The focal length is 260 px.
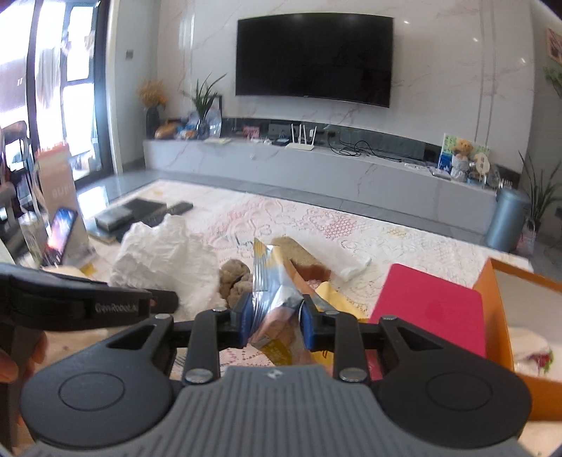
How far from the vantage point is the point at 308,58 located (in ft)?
5.10

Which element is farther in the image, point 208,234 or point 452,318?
point 208,234

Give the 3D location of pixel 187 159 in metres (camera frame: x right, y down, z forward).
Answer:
(-0.837, -0.697, 2.198)

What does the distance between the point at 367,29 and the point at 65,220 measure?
191.4 cm

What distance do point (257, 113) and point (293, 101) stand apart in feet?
1.11

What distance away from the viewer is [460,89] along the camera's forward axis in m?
1.29

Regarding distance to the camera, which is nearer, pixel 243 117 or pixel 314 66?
pixel 314 66

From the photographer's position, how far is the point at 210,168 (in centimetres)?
214.6

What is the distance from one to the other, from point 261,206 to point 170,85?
2.35m

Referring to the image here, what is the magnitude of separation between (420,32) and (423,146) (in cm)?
87.3

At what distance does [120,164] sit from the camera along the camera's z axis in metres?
2.34

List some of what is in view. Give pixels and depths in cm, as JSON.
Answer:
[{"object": "plush bread slice", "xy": [302, 257], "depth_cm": 43.2}, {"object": "brown plush toy", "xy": [235, 281], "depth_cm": 34.8}, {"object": "white bag", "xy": [165, 260], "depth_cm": 18.8}, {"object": "red box", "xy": [429, 306], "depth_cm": 21.6}, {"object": "tablecloth", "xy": [351, 229], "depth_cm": 58.9}, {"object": "snack packet", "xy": [274, 285], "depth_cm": 12.2}]

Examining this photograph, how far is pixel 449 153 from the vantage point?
4.992ft

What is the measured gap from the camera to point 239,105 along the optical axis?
2.04 m

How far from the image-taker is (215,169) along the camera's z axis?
2129 millimetres

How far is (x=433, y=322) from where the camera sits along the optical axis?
0.650ft

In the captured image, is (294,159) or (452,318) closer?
(452,318)

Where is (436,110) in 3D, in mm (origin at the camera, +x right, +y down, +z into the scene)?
(1098, -887, 1453)
